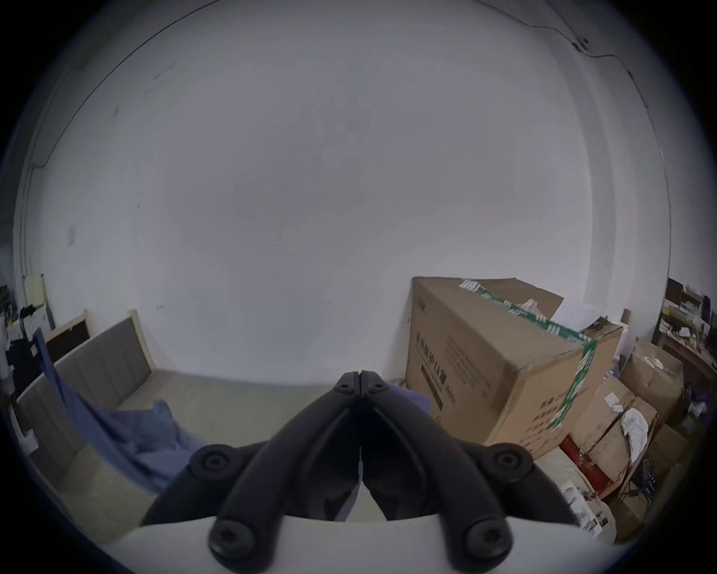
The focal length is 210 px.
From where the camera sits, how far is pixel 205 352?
2.853 ft

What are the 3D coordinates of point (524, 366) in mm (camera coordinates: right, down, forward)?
(266, 127, 256)

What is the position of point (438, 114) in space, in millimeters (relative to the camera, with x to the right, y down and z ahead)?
(332, -712, 644)

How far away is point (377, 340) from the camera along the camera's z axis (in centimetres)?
89.2

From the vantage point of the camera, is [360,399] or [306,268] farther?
[306,268]

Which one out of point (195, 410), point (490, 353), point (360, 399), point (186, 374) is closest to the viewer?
point (360, 399)

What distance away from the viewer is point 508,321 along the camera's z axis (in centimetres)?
42.5

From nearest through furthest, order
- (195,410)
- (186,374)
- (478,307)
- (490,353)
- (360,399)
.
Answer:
1. (360,399)
2. (490,353)
3. (478,307)
4. (195,410)
5. (186,374)

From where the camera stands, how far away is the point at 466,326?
1.390 ft

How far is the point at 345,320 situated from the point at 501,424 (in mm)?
671

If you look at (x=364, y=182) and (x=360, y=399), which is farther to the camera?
(x=364, y=182)

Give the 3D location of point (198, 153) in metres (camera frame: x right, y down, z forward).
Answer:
(-0.705, -0.590, 0.632)

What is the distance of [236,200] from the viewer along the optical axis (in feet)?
2.324

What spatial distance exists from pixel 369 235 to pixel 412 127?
0.482m

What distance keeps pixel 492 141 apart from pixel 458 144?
19.3 cm

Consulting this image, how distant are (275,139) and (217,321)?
2.686 ft

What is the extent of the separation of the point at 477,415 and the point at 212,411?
0.973 m

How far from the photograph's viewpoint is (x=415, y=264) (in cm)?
81.5

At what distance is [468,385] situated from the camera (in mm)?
392

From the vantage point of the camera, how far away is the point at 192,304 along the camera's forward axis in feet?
2.641

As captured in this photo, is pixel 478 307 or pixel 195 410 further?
pixel 195 410

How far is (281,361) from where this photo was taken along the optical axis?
2.924 ft

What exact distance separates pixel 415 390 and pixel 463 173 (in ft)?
2.956
